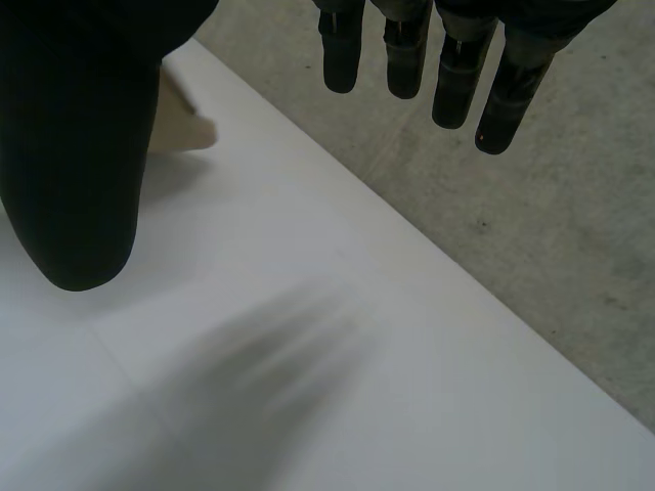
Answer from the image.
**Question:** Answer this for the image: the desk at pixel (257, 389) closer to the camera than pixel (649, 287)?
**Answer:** Yes

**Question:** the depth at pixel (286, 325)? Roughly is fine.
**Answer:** 41cm

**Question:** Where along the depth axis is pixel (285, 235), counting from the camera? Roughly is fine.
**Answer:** 51cm

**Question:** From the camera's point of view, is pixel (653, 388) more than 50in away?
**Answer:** No

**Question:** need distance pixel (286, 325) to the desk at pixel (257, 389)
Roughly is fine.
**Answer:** 8cm

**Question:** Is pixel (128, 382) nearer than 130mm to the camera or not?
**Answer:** No

